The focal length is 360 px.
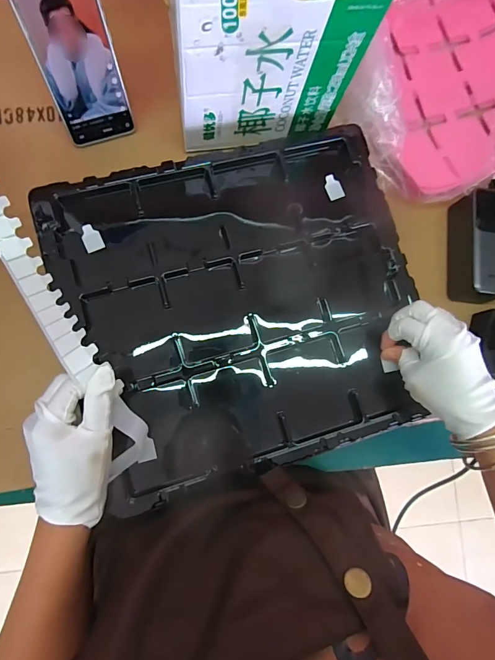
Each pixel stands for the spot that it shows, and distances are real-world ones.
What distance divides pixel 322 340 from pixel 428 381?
0.107m

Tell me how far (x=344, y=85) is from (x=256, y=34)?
121mm

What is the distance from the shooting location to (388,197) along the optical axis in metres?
0.470

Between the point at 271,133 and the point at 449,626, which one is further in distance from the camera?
the point at 271,133

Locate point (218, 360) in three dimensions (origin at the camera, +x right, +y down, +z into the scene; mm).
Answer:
(-31, 32, 374)

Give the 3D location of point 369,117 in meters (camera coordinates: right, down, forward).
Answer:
(0.143, -0.251, 0.437)

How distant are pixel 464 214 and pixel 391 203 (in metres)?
0.095

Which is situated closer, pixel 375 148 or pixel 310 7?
pixel 310 7

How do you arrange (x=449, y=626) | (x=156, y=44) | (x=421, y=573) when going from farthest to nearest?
(x=156, y=44) → (x=421, y=573) → (x=449, y=626)

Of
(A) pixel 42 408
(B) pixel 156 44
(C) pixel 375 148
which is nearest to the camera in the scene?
(A) pixel 42 408

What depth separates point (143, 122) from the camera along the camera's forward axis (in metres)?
0.442

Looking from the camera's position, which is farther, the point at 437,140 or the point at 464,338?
the point at 437,140

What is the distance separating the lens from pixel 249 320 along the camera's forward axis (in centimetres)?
38.3

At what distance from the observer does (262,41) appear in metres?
0.325

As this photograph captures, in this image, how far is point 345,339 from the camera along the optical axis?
387mm

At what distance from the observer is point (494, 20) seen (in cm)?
52.5

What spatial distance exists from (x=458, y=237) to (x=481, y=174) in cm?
7.7

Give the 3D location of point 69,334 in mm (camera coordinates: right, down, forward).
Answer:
(-160, 5, 318)

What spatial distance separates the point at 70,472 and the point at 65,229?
23.5 cm

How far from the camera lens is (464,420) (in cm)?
33.6

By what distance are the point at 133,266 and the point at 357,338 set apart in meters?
0.254

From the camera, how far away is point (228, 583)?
248 millimetres

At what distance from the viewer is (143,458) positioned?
0.344 m
